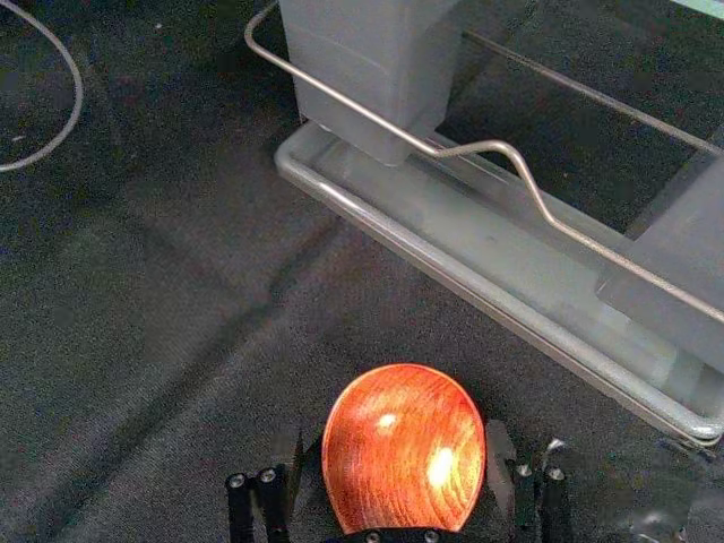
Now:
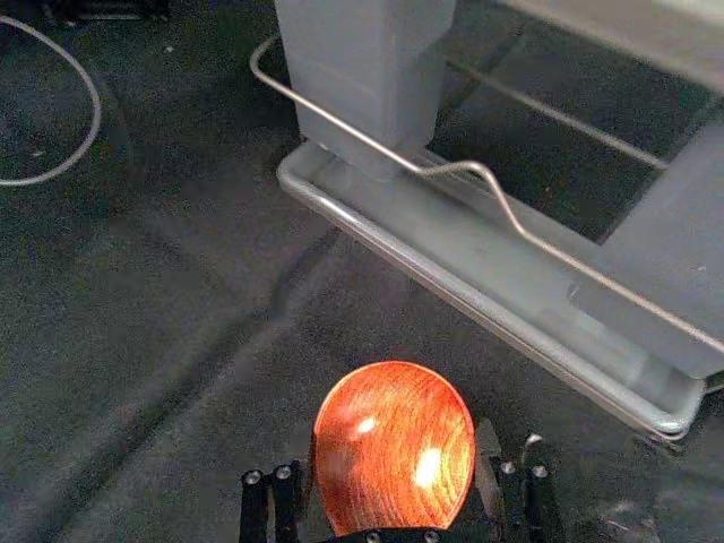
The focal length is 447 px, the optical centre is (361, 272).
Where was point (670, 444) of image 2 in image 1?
[704, 449]
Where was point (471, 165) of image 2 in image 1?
[496, 145]
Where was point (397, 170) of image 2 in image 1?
[407, 152]
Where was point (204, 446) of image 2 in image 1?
[199, 453]
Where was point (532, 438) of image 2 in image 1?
[553, 443]
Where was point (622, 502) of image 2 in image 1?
[652, 513]
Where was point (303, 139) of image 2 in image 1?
[303, 121]
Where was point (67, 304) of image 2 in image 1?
[50, 301]
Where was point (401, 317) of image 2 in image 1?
[409, 312]
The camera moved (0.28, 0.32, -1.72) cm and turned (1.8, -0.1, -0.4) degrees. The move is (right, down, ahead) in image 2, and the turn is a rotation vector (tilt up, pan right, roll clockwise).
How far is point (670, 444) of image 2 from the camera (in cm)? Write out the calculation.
Match in image 1: (704, 449)
Lens distortion: small
Corrected for the turn = (704, 449) rotated by (-1.8, 0.1, 0.4) degrees = (708, 468)
Parallax in x = 708 - 670 = 38 px
Pixels from centre = 708 - 361 = 347 px
Depth = (focal length * move right - pixels from centre * move ahead) / parallax = (447 * 0.28 - 347 * (-1.72)) / 38 = (125.16 - (-596.84)) / 38 = 722 / 38 = 19.0 cm
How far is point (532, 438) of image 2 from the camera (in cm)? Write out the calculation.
Match in image 1: (553, 443)
Lens distortion: small
Corrected for the turn = (553, 443) rotated by (-1.8, 0.1, 0.4) degrees = (555, 461)
Parallax in x = 555 - 532 = 23 px
Pixels from centre = 555 - 361 = 194 px
Depth = (focal length * move right - pixels from centre * move ahead) / parallax = (447 * 0.28 - 194 * (-1.72)) / 23 = (125.16 - (-333.68)) / 23 = 458.84 / 23 = 19.9 cm
